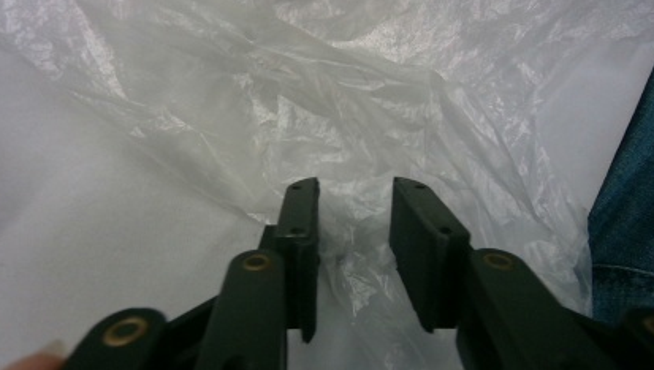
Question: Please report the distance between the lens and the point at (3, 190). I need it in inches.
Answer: Close to 5 inches.

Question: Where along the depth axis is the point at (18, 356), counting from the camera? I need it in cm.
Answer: Somewhere near 11 centimeters.

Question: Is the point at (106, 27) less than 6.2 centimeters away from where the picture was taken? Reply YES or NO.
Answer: NO

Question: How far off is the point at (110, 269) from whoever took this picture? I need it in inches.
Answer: About 4 inches.

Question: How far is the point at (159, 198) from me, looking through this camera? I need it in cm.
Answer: Looks like 12 centimeters.

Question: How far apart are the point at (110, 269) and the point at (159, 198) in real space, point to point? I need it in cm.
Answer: About 3 centimeters, straight-line.

